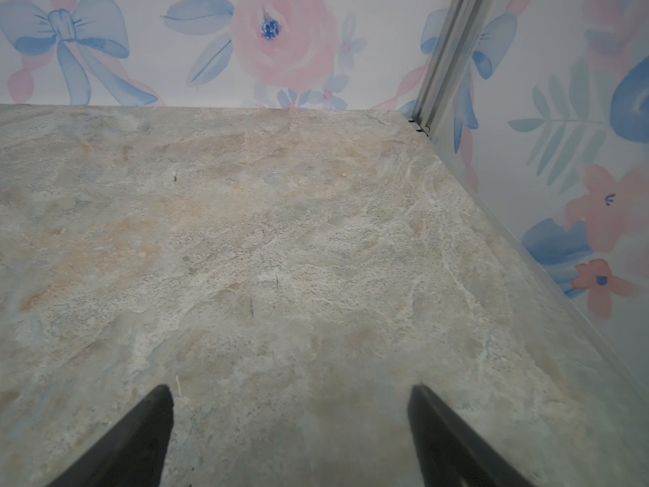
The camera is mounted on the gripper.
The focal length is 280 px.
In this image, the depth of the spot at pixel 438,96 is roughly 42.4 centimeters.
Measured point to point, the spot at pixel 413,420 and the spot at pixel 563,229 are 28.7 centimeters apart.
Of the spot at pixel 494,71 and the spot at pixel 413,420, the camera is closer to the spot at pixel 413,420.
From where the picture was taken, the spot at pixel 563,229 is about 29.2 centimeters away.
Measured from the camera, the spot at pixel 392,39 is 39.7 centimeters away.
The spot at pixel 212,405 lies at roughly 14.7 centimeters from the camera.
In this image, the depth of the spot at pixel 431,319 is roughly 20.5 centimeters.
